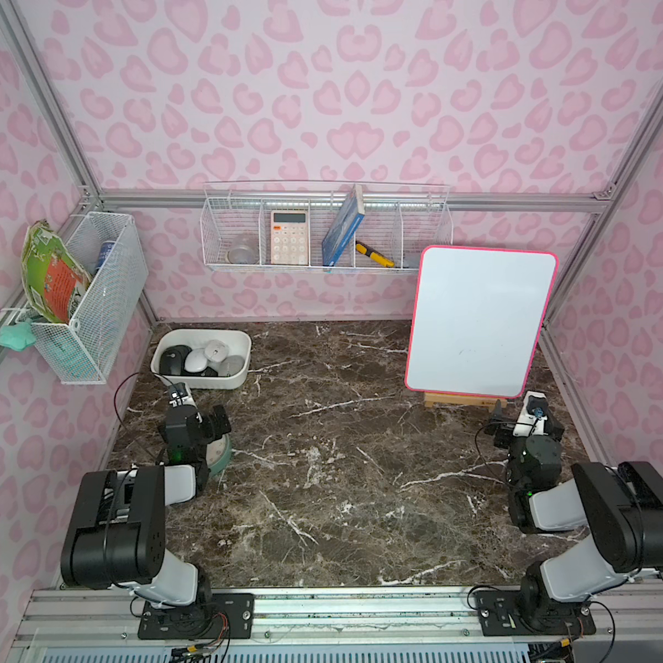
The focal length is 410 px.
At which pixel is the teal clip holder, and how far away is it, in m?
(19, 339), 0.631 m
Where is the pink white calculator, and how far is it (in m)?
(289, 241), 0.968 m
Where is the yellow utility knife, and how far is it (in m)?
(377, 257), 0.995 m
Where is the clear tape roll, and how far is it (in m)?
(238, 254), 0.992 m
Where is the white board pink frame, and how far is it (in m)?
(475, 320), 0.929 m
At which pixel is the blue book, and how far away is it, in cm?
(338, 239), 92.1 cm
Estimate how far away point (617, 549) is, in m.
0.464
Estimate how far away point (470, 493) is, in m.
0.897
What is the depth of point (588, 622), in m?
0.735
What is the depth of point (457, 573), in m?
0.795
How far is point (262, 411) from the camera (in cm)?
103.1
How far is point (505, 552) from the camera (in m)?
0.822
